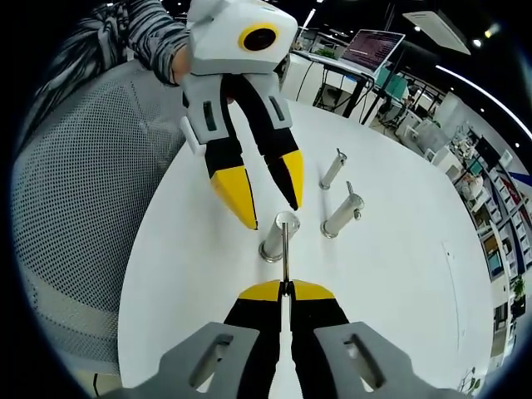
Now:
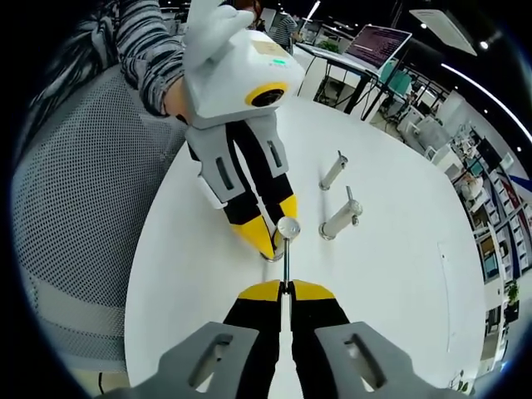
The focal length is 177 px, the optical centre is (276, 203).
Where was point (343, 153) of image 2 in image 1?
[342, 150]
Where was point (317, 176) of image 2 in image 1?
[317, 176]
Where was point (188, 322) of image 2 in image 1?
[183, 323]
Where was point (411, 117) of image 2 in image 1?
[409, 121]
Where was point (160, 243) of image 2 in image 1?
[156, 241]
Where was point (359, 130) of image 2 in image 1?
[358, 132]
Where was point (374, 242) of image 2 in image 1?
[377, 240]
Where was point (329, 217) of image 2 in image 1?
[330, 215]
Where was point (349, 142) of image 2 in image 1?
[348, 144]
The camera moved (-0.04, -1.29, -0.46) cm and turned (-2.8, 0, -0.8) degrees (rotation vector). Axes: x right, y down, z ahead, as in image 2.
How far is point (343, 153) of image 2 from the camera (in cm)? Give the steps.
Match in image 1: (342, 150)
Lens distortion: too large to triangulate
Estimated depth ≈ 34.4 cm
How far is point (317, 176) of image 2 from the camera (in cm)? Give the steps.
Match in image 1: (317, 176)
Lens distortion: small
Corrected for the turn = (317, 176) rotated by (2.8, 0, 0.8) degrees = (318, 168)
Shift in y = 168 - 176 = -8 px, too small to triangulate
Estimated depth ≈ 27.9 cm
